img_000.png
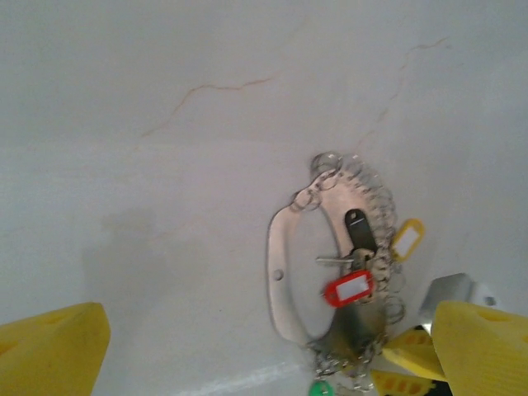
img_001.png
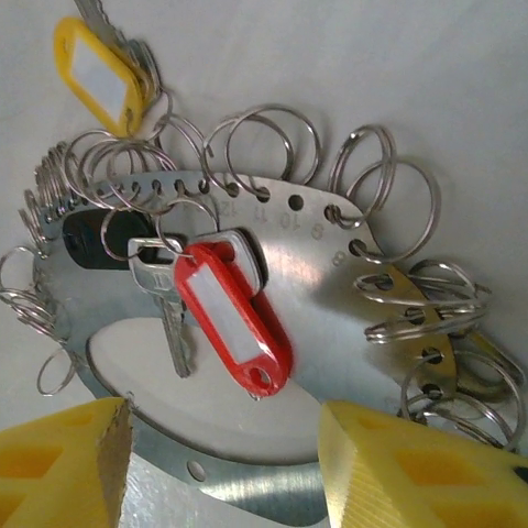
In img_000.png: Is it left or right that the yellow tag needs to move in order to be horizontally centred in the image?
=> Left
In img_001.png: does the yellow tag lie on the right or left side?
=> Left
